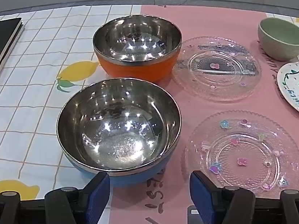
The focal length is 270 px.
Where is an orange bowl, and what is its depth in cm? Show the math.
Location: (136, 47)
Edges: (92, 41), (179, 52)
Size in pixels = √((179 - 92)² + (52 - 41)²) = 88 px
Actual size ≈ 12.7 cm
Distance from the camera = focal length · actual size / size in pixels = 270 · 12.7 / 88 = 39.0 cm
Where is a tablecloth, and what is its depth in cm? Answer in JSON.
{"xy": [11, 122], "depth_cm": 36.4}
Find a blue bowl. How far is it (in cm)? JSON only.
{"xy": [119, 126], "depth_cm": 31.6}
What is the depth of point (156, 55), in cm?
40.3
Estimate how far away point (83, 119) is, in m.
0.300
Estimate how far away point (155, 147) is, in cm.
29.5
